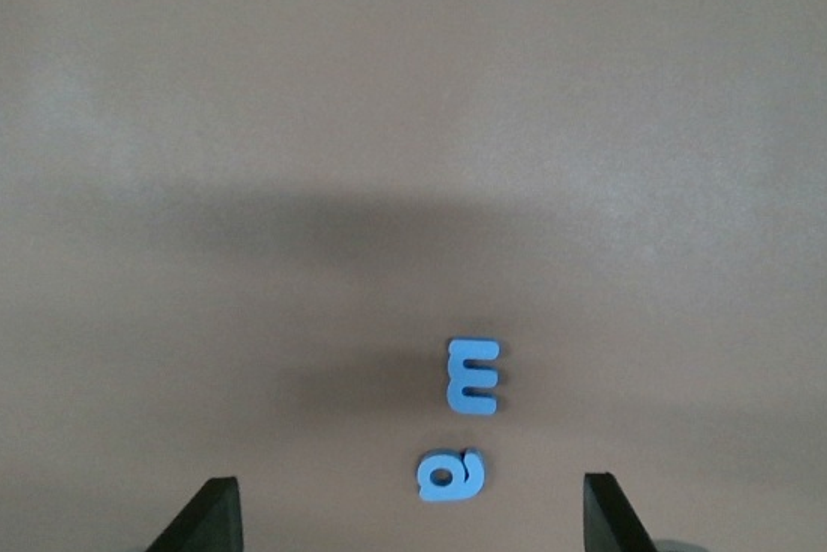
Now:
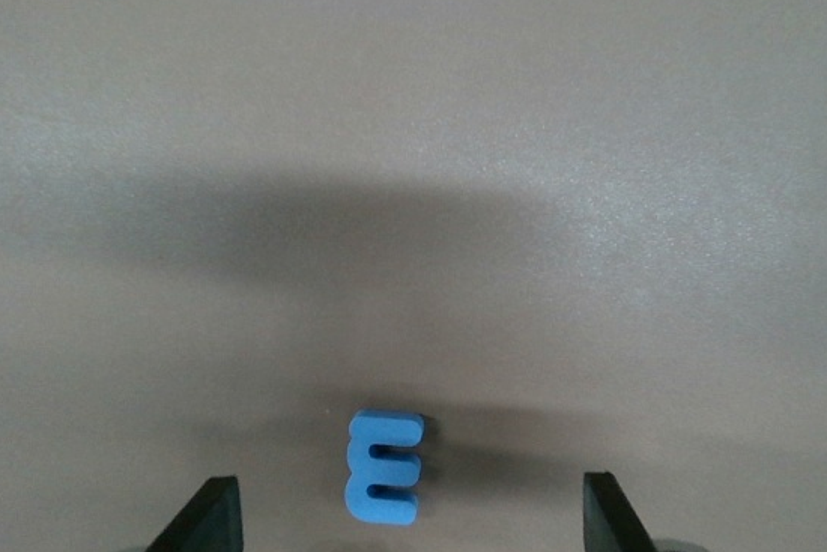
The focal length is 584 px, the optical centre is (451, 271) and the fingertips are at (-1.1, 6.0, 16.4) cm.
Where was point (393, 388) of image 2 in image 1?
[477, 320]
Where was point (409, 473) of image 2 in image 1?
[490, 378]
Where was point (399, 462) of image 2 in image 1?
[483, 371]
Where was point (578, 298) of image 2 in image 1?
[603, 254]
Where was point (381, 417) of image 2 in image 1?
[470, 340]
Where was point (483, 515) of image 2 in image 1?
[542, 407]
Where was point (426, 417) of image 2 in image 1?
[501, 340]
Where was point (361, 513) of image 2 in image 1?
[458, 407]
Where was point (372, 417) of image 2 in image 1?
[464, 340]
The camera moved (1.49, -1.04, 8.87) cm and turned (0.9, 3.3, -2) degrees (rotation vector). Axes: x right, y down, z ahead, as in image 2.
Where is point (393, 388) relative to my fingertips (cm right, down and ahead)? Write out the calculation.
Match in image 1: (477, 320)
Lens distortion: small
With the camera's turn undone = (477, 320) rotated by (-0.9, -3.3, 2) degrees = (441, 329)
Disparity in y = 329 - 388 = -59 px
Pixels from centre = 329 - 271 = 58 px
Depth = (focal length * move down - pixels from centre * move ahead) / disparity = (584 * (-1.04) - 58 * 8.87) / (-59) = (-607.36 - 514.46) / (-59) = -1121.82 / (-59) = 19.0 cm
Right of the camera = (x - centre x) * depth / focal length = (393 - 451) * 19.0 / 584 = -1.9 cm
Down from the camera = (y - centre y) * depth / focal length = (388 - 271) * 19.0 / 584 = 3.8 cm
From the fingertips = (right, down, depth) - fingertips = (-1.9, 3.8, 19.0) - (-1.1, 6.0, 16.4) = (-0.8, -2.2, 2.6) cm
Between the fingers? no
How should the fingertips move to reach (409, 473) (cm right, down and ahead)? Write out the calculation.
Match in image 1: (490, 378)
Lens distortion: small
With the camera's turn undone = (490, 378) rotated by (-0.9, -3.3, 2) degrees = (452, 388)
Disparity in y = 388 - 473 = -85 px
Pixels from centre = 388 - 271 = 117 px
Depth = (focal length * move down - pixels from centre * move ahead) / disparity = (584 * (-1.04) - 117 * 8.87) / (-85) = (-607.36 - 1037.79) / (-85) = -1645.15 / (-85) = 19.4 cm
Right of the camera = (x - centre x) * depth / focal length = (409 - 451) * 19.4 / 584 = -1.4 cm
Down from the camera = (y - centre y) * depth / focal length = (473 - 271) * 19.4 / 584 = 6.7 cm
From the fingertips = (right, down, depth) - fingertips = (-1.4, 6.7, 19.4) - (-1.1, 6.0, 16.4) = (-0.3, 0.7, 3.0) cm
Between the fingers? no
